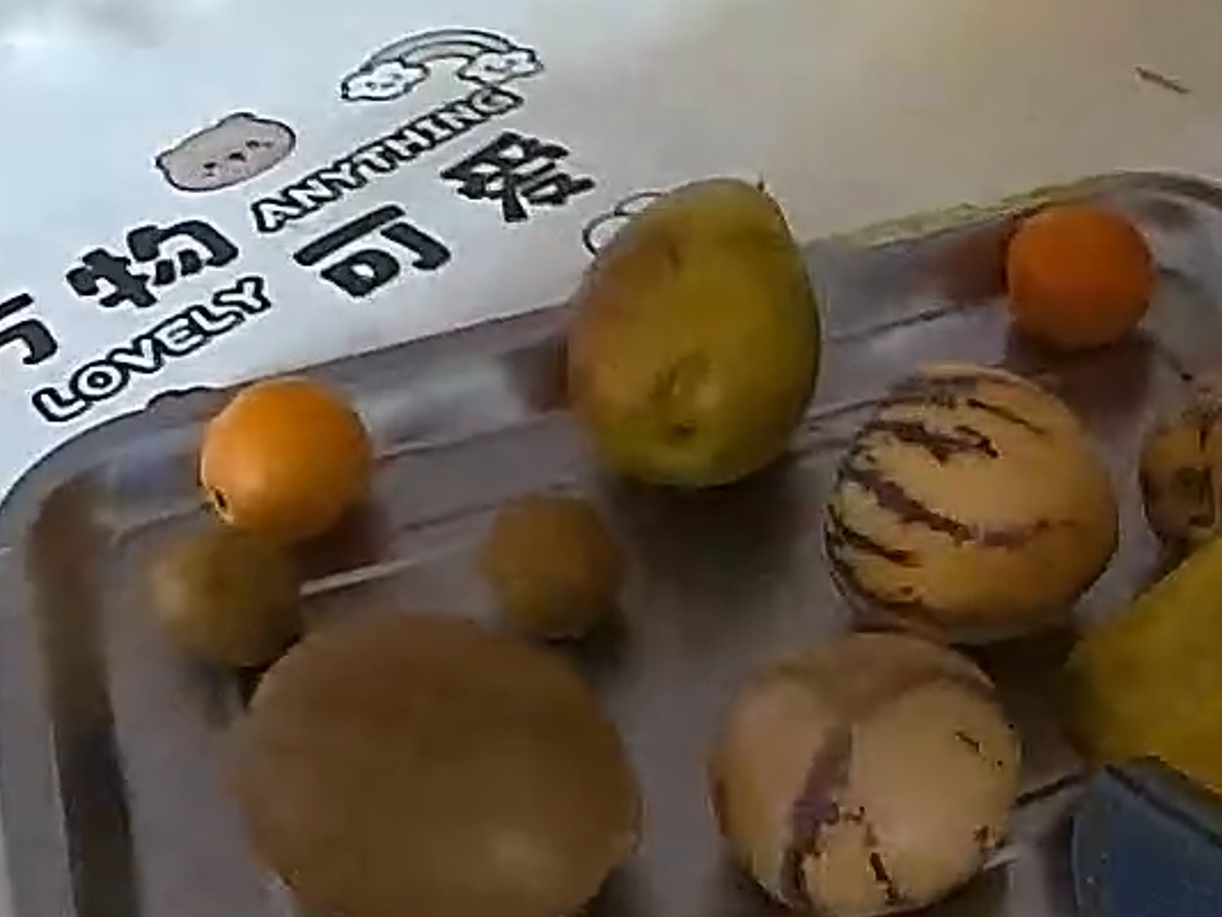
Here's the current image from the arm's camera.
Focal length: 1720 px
Does the pale round fruit at (874, 750) have a width larger than 4in? True or false?
=> false
Say right or left: which way should the pale round fruit at (874, 750) move to be centred horizontally in this photo?
=> left
